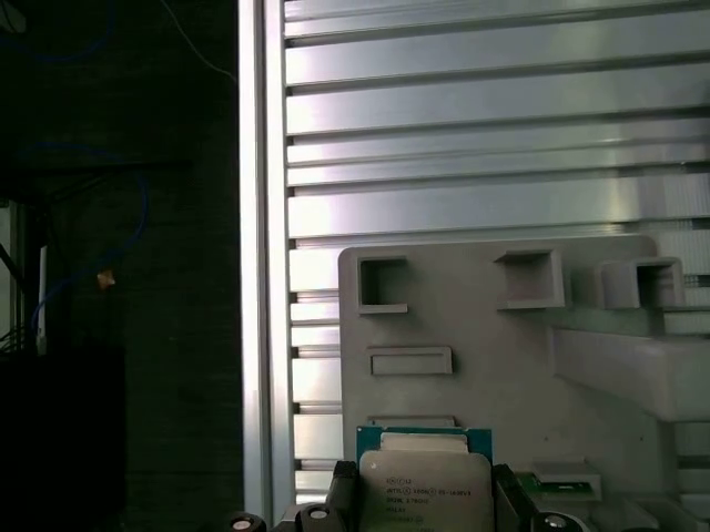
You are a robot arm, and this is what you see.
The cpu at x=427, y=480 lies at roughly 141 mm from the camera.
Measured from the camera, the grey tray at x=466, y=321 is 309 mm away.
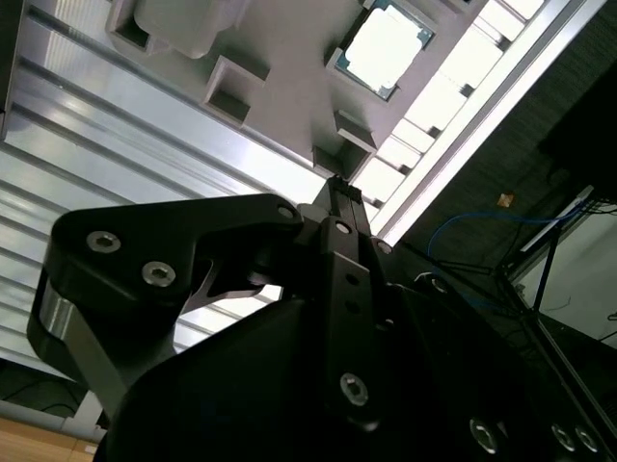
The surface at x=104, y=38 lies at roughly 277 mm from the camera.
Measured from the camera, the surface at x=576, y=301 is 1348 mm away.
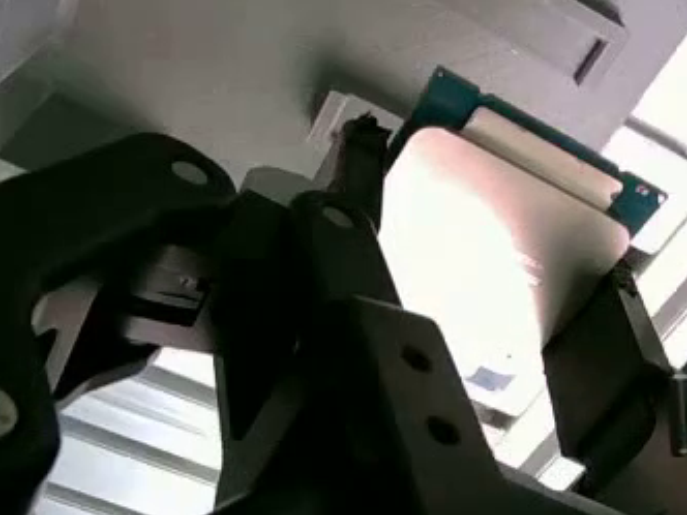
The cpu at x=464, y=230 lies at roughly 145 mm from the camera.
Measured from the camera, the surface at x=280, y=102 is 225 mm away.
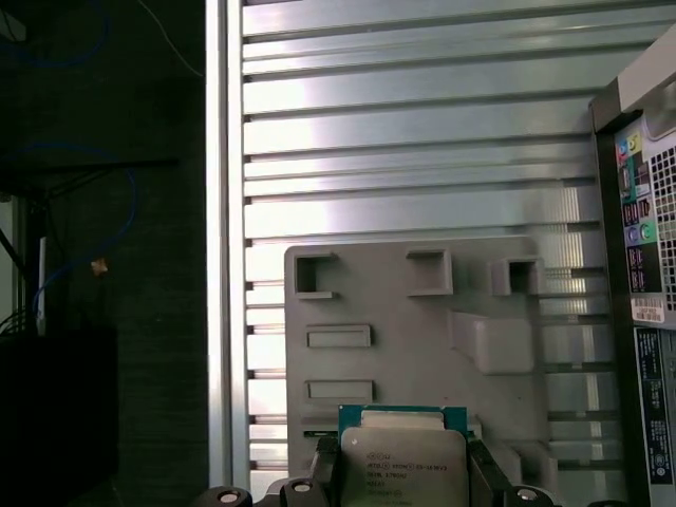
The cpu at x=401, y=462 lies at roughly 141 mm from the camera.
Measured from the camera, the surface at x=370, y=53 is 392 mm away.
